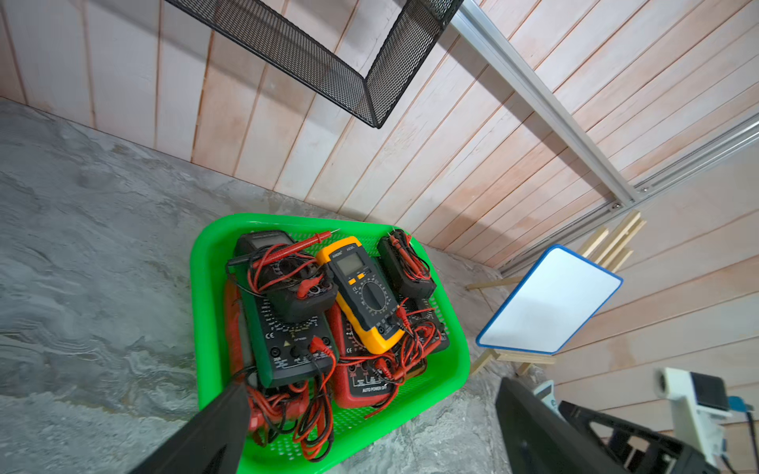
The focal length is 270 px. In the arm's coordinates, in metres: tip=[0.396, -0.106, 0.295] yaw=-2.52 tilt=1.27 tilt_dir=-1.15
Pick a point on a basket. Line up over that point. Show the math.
Basket: pixel (278, 458)
Where the gripper would land: (223, 463)
Offset right in the image ≈ 0.034 m
Offset up in the image ≈ 0.001 m
Image right, in the arm's axes = (cos(yaw), sin(yaw)) = (cos(-2.52), sin(-2.52)) = (-0.813, -0.582)
Image up, in the arm's axes = (-sin(yaw), cos(yaw)) = (0.582, -0.813)
Move = offset right * image right + offset up * image up = 0.034 * (-0.813, -0.582) + 0.001 * (0.582, -0.813) = (-0.027, -0.021) m
Goal = tip + move = (0.396, -0.106) + (-0.027, -0.021) = (0.369, -0.127) m
Length of the move = sqrt((-0.027)^2 + (-0.021)^2) = 0.034 m
Lined up before moving (within 0.02 m)? 0.034 >= 0.02, so no
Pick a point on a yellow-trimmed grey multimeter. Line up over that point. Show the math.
Yellow-trimmed grey multimeter: pixel (367, 301)
Where the gripper would land: (223, 463)
Offset right in the image ≈ 0.092 m
Offset up in the image ≈ 0.141 m
Image right, in the arm's axes = (cos(yaw), sin(yaw)) = (cos(-2.52), sin(-2.52)) = (-0.813, -0.582)
Image up, in the arm's axes = (-sin(yaw), cos(yaw)) = (0.582, -0.813)
Move = offset right * image right + offset up * image up = 0.092 * (-0.813, -0.582) + 0.141 * (0.582, -0.813) = (0.007, -0.168) m
Goal = tip + move = (0.396, -0.106) + (0.007, -0.168) = (0.403, -0.274) m
Length of the move = sqrt(0.007^2 + (-0.168)^2) = 0.168 m
Lined up before moving (within 0.02 m)? 0.168 >= 0.02, so no
